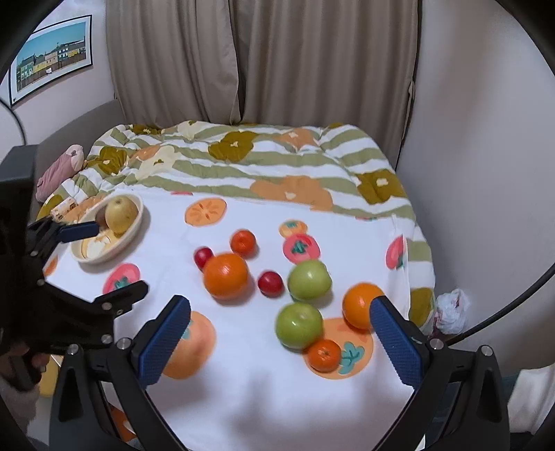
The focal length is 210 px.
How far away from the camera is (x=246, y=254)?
308 mm

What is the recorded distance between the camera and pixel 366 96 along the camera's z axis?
1.001 meters

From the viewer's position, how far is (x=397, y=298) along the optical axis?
0.224 m

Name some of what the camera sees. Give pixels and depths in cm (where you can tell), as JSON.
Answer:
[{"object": "crumpled bag", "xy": [451, 311], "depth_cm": 48.8}, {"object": "yellow apple", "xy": [120, 214], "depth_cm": 30.9}, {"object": "pink soft toy", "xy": [59, 168]}, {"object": "brown kiwi", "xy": [101, 217], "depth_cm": 33.1}, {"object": "white fruit-print cloth", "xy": [243, 364], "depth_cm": 21.1}, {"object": "cream plate", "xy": [130, 231], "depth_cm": 30.8}]

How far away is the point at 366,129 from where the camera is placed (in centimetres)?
116.3

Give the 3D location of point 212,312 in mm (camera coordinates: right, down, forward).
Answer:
(-84, 98, 255)

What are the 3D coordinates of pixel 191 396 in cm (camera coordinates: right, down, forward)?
(-9.7, 18.0, 17.7)

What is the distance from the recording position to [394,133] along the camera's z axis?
42.19 inches

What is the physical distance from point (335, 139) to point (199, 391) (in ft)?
3.634

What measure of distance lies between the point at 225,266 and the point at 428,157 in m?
1.078

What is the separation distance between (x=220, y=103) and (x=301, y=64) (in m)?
0.535

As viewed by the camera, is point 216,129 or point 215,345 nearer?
point 215,345

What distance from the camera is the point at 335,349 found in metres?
0.198

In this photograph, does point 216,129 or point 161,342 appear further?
point 216,129

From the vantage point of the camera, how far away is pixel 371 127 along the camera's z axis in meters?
1.141

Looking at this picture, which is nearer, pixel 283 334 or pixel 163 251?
pixel 283 334

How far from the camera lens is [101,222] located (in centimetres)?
33.2

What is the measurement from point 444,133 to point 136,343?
1.107 meters
